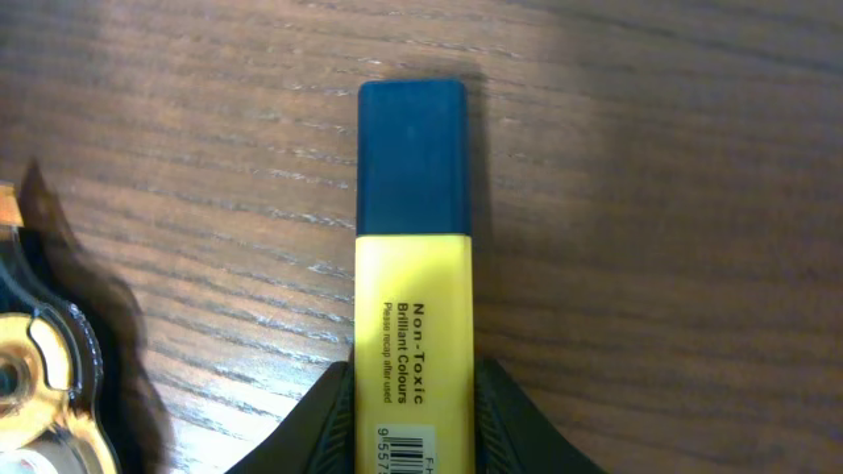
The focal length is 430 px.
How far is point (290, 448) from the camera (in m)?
0.06
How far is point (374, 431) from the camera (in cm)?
8.2
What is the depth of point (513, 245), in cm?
10.3
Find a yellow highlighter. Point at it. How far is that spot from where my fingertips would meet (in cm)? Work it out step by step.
Where the fingertips would meet: at (416, 391), depth ≈ 9.5 cm
Yellow highlighter: at (414, 328), depth ≈ 8.3 cm
Ahead = object depth - fingertip depth = 8.3 - 9.5 = -1.2 cm
Right of the fingertips ≈ 0.0 cm
Down from the fingertips ≈ -1.7 cm
Distance = sqrt(ahead^2 + right^2 + down^2) = sqrt((-1.2)^2 + 0.0^2 + (-1.7)^2) = 2.1 cm
